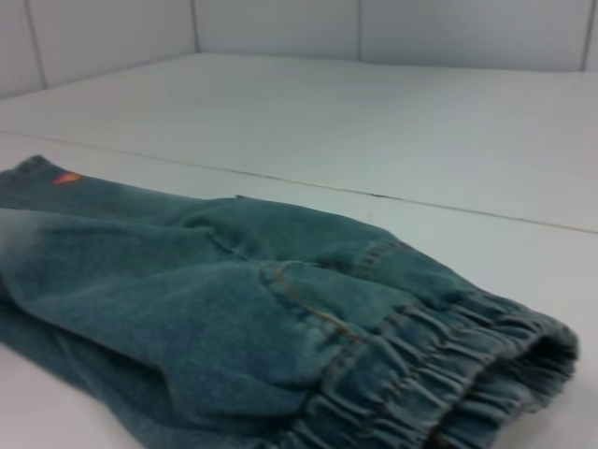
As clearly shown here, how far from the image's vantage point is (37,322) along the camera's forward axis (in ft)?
0.946

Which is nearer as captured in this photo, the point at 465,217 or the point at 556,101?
the point at 465,217

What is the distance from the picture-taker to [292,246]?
1.103 feet

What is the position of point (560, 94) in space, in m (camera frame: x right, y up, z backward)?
(0.345, 0.179, -0.772)

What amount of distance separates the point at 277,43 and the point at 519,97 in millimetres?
515

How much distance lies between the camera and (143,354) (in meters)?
0.220

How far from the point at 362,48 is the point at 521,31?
0.271 meters

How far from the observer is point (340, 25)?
1.027 metres

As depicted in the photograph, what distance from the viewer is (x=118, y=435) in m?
0.243

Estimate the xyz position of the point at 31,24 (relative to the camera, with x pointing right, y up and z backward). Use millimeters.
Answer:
(-422, 311, -881)

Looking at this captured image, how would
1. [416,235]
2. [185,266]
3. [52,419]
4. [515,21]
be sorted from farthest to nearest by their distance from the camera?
[515,21] > [416,235] > [185,266] > [52,419]

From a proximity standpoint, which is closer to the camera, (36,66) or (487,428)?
(487,428)

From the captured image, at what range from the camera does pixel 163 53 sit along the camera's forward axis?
111.2 centimetres

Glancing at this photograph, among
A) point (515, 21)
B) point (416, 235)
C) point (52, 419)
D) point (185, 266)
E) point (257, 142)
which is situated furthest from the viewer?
point (515, 21)

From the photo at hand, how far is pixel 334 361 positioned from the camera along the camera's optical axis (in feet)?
0.608

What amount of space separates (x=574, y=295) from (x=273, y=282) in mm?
196

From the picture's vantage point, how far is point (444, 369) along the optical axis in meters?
0.182

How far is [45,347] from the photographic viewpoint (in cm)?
28.2

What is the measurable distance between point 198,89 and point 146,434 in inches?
29.81

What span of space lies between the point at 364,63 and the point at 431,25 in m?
0.137

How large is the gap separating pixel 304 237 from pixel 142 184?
9.61 inches

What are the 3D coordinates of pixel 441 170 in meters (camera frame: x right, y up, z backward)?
(0.126, 0.051, -0.524)

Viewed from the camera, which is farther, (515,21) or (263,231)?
(515,21)
